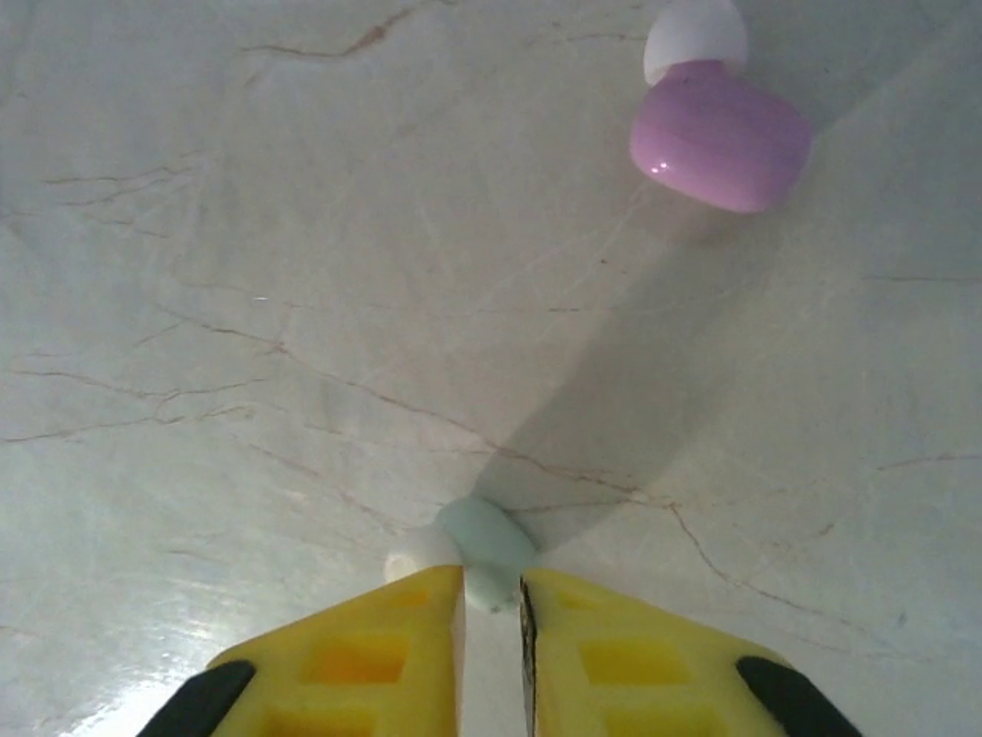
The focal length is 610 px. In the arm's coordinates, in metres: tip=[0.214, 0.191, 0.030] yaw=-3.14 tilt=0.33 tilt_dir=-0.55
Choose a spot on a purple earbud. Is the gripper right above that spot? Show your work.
Purple earbud: at (718, 129)
Spot straight below the gripper: (520, 537)
Error right in the image ≈ 0.027 m
Error up in the image ≈ 0.067 m
Image right, in the arm's axes = (cos(yaw), sin(yaw)) = (cos(-3.14), sin(-3.14)) = (-1.000, -0.002)
Image up, in the arm's axes = (-sin(yaw), cos(yaw)) = (0.002, -1.000)
Move = error right · image right + error up · image up = 0.027 · (-1.000, -0.002) + 0.067 · (0.002, -1.000) = (-0.027, -0.067) m
Goal = tip + move = (0.214, 0.191) + (-0.027, -0.067) = (0.187, 0.124) m
Distance to move = √((-0.027)² + (-0.067)²) = 0.072 m
Lined up (within 0.02 m)? 0.072 ≥ 0.02, so no
